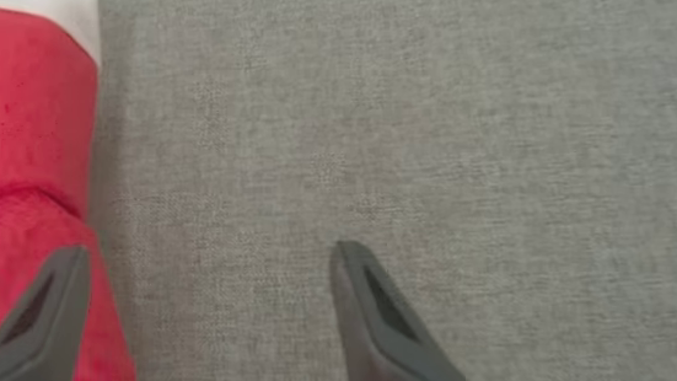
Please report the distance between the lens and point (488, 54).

Approximately 17.9 centimetres

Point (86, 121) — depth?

Approximately 14.9 centimetres

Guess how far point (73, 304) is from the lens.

Approximately 8.9 centimetres

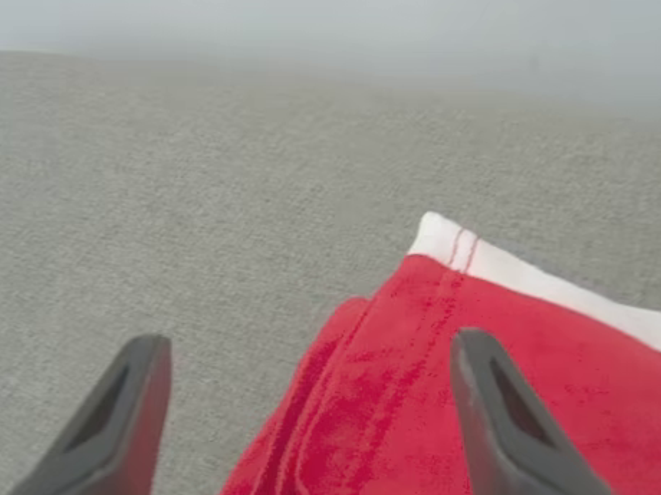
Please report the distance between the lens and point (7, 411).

Approximately 27.6 centimetres

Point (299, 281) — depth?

Approximately 28.1 centimetres

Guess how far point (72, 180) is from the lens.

Approximately 38.4 centimetres

